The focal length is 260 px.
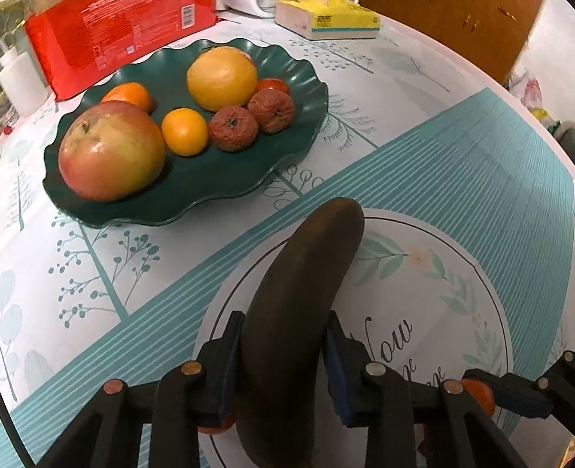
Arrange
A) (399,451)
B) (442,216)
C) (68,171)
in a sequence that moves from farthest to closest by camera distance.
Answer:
(442,216)
(68,171)
(399,451)

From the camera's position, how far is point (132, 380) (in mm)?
106

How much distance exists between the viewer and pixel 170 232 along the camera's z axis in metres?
0.148

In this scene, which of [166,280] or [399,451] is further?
[166,280]

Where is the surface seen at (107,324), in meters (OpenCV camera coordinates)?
(-0.103, 0.050, 0.118)

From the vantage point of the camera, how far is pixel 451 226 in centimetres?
16.6

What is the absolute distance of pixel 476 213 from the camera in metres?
0.174

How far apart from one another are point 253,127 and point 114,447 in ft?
0.563

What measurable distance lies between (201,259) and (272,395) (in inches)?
3.33

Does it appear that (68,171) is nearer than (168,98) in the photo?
Yes

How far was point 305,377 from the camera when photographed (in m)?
0.093

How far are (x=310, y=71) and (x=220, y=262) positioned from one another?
180 millimetres

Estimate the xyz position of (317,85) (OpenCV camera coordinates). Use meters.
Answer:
(0.025, -0.123, 0.194)

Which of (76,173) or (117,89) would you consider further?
(117,89)

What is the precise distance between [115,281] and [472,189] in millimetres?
277

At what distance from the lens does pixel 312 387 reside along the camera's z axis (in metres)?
0.096

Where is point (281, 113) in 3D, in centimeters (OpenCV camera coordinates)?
(-0.4, -8.2, 16.7)

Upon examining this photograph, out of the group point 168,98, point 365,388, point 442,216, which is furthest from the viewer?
point 168,98

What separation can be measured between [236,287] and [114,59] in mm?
357

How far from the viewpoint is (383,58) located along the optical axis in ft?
0.964

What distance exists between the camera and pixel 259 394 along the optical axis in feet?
0.274

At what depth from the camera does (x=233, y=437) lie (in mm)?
98

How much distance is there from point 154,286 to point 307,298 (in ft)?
0.287
